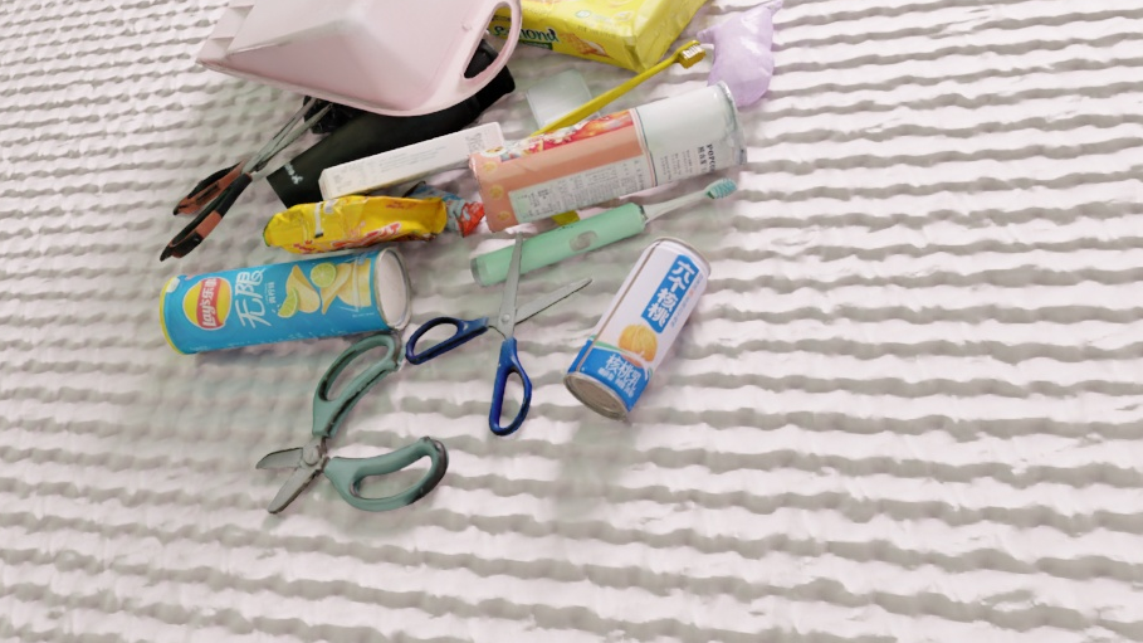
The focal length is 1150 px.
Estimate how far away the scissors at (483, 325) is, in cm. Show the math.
Opposite edges: (520, 235), (413, 364)
True size across the view ≈ 13.2 cm
Size in the image = sqrt((520 - 413)^2 + (364 - 235)^2) = 168 px
Distance from the camera = focal length * true size / size in the image = 1150 * 13.2 / 168 = 90.4 cm
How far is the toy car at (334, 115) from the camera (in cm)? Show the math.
Opposite edges: (305, 98), (365, 113)
True size across the view ≈ 6.2 cm
Size in the image = sqrt((365 - 305)^2 + (113 - 98)^2) = 62 px
Distance from the camera = focal length * true size / size in the image = 1150 * 6.2 / 62 = 115.0 cm
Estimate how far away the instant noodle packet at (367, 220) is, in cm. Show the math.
Opposite edges: (263, 233), (447, 210)
True size across the view ≈ 15.6 cm
Size in the image = sqrt((447 - 263)^2 + (233 - 210)^2) = 185 px
Distance from the camera = focal length * true size / size in the image = 1150 * 15.6 / 185 = 97.0 cm
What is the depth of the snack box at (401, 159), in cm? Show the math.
Opposite edges: (320, 190), (503, 137)
True size across the view ≈ 16.7 cm
Size in the image = sqrt((503 - 320)^2 + (190 - 137)^2) = 191 px
Distance from the camera = focal length * true size / size in the image = 1150 * 16.7 / 191 = 100.5 cm
